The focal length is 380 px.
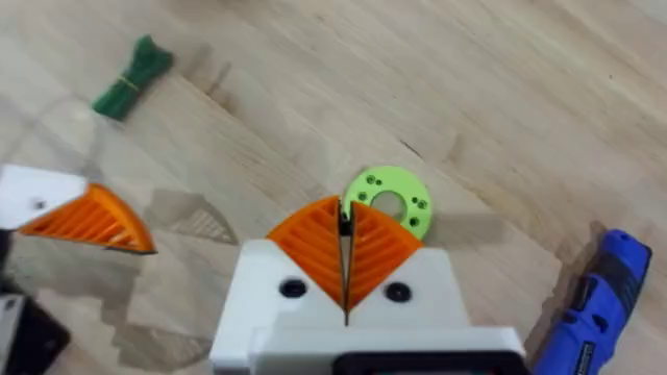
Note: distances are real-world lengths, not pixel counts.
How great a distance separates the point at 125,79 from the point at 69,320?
0.859ft

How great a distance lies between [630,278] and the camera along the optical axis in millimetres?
359

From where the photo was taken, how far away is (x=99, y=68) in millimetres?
428

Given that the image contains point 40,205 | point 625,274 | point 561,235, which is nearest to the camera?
point 40,205

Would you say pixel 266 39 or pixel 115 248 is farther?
pixel 266 39

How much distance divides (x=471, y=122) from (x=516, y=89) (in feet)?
0.205

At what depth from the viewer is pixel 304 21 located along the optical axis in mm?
429

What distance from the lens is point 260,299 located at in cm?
12.8

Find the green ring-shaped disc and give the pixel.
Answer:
(389, 198)

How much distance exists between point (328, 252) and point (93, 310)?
368mm

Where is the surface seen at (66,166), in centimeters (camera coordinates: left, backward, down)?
(29.8, -41.8, -1.8)

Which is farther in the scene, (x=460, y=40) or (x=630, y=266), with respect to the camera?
(x=460, y=40)

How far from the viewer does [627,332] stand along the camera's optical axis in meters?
0.389

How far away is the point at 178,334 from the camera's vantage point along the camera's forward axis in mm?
398

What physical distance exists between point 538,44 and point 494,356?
0.420 meters

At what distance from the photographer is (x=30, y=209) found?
237mm

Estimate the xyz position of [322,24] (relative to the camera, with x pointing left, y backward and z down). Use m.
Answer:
(0.017, -0.428, -0.177)

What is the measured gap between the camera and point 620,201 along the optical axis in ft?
1.323
